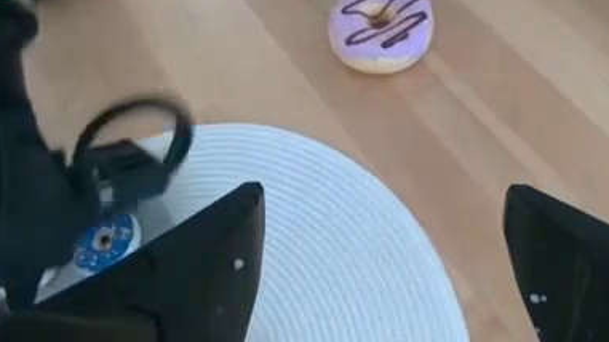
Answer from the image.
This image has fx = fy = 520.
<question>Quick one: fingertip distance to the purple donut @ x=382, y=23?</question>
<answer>309 mm</answer>
